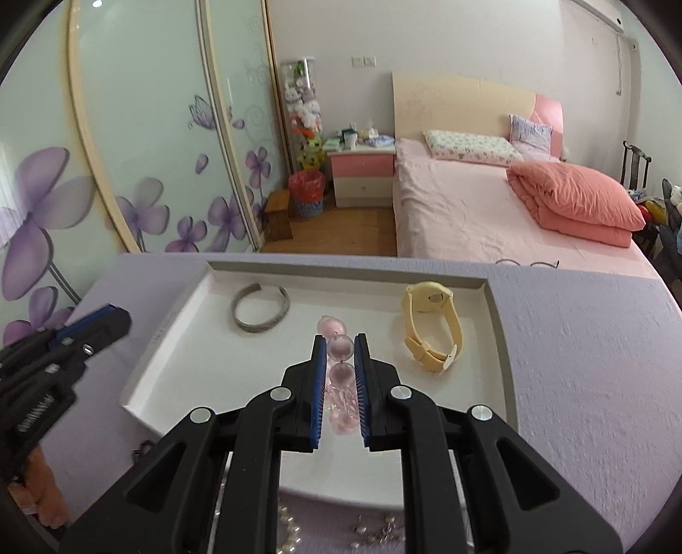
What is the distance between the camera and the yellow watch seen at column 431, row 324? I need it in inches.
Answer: 9.5 inches
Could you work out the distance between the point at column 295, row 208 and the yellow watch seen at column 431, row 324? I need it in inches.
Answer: 68.7 inches
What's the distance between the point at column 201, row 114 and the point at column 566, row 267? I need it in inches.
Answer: 66.2 inches
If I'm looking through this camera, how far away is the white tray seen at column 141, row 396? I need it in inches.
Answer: 7.3 inches
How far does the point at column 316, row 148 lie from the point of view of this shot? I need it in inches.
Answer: 70.1 inches
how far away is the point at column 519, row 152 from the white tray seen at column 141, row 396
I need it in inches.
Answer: 83.3 inches
